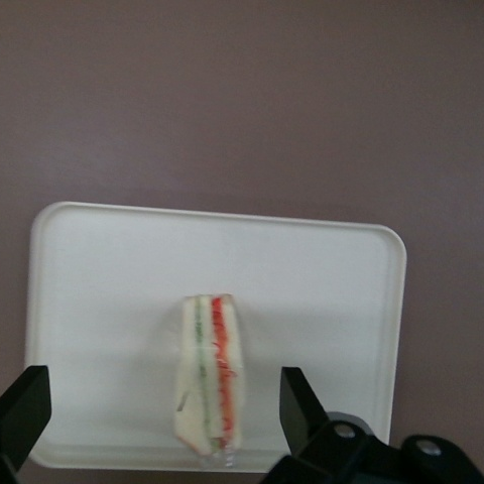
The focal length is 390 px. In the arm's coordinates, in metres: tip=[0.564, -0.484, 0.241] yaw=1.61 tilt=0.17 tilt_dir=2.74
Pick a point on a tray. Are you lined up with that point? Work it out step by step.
Tray: pixel (317, 286)
Going straight down, the gripper lands at: (168, 295)
Error right in the image ≈ 0.155 m
Error up in the image ≈ 0.005 m
Image right, in the arm's axes = (cos(yaw), sin(yaw)) = (cos(1.61), sin(1.61)) = (-0.039, 0.999)
Image up, in the arm's axes = (-sin(yaw), cos(yaw)) = (-0.999, -0.039)
Move = error right * image right + error up * image up = 0.155 * (-0.039, 0.999) + 0.005 * (-0.999, -0.039) = (-0.011, 0.155) m
Goal = tip + move = (0.564, -0.484) + (-0.011, 0.155) = (0.553, -0.329) m
Distance to move = sqrt((-0.011)^2 + 0.155^2) = 0.155 m
Lined up (within 0.02 m)? 0.155 >= 0.02, so no
